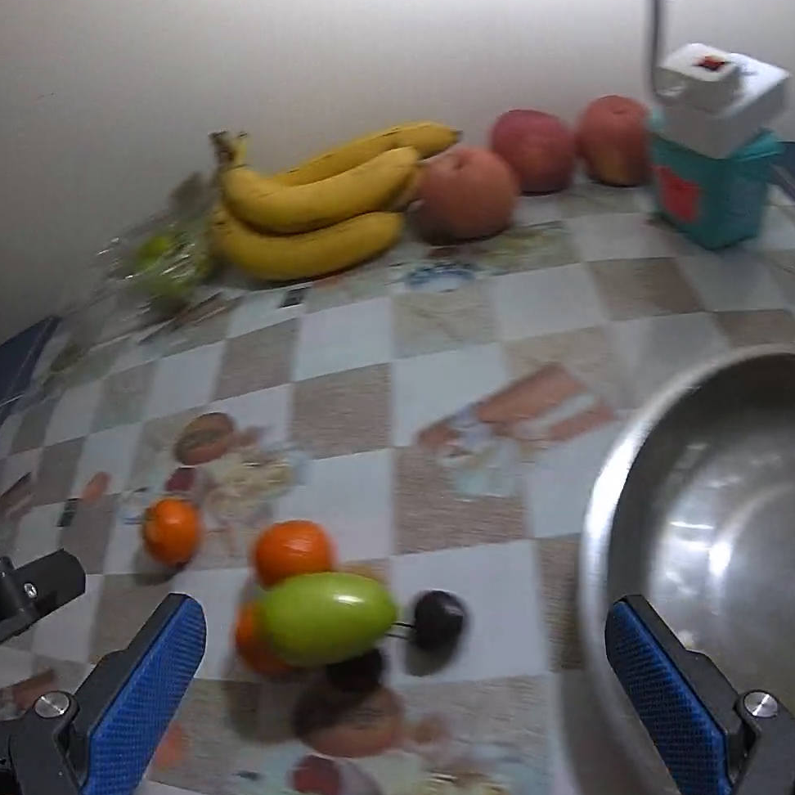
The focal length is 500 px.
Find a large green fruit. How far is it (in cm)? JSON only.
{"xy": [324, 617], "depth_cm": 17.3}
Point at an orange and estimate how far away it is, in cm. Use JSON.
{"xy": [169, 529], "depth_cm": 24.8}
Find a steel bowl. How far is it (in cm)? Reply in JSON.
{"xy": [747, 503], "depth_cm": 19.5}
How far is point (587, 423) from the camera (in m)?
0.242
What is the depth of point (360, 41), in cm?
32.8
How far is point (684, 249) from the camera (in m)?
0.288
